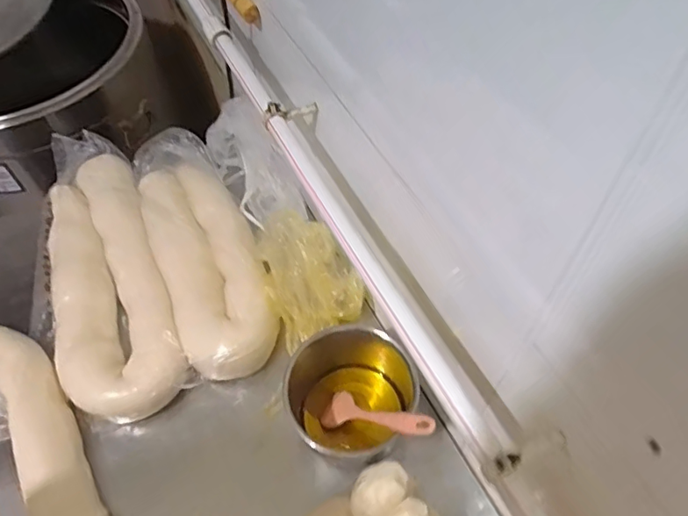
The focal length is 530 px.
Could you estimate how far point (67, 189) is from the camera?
77.1 centimetres

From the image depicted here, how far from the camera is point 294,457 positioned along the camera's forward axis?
24.64 inches

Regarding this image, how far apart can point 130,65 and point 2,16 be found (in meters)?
0.239

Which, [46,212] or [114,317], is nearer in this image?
[114,317]

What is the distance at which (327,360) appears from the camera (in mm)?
617

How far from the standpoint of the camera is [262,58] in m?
0.724

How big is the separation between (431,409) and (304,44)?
20.14 inches

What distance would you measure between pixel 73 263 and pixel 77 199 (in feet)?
0.361

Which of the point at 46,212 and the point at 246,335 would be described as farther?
the point at 46,212

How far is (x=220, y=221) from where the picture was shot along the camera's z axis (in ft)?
2.306

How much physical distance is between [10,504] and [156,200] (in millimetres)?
397

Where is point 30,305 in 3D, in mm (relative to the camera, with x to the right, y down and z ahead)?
(-420, 64, 708)

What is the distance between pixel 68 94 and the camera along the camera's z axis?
89.5 centimetres

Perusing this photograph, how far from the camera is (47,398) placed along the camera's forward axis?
59.7 cm

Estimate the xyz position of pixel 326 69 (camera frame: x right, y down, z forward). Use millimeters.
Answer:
(-25, -280, 787)

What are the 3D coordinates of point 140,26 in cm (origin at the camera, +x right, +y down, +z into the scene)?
(-39.3, -44.7, 102.3)

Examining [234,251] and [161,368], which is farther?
[234,251]

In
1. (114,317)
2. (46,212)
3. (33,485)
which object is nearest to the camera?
(33,485)

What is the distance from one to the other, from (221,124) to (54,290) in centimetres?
32.3

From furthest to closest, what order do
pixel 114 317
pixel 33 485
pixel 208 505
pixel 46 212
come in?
pixel 46 212, pixel 114 317, pixel 208 505, pixel 33 485

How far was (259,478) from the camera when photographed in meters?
0.620

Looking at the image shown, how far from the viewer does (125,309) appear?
67.0cm

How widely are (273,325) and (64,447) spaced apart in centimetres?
25.8
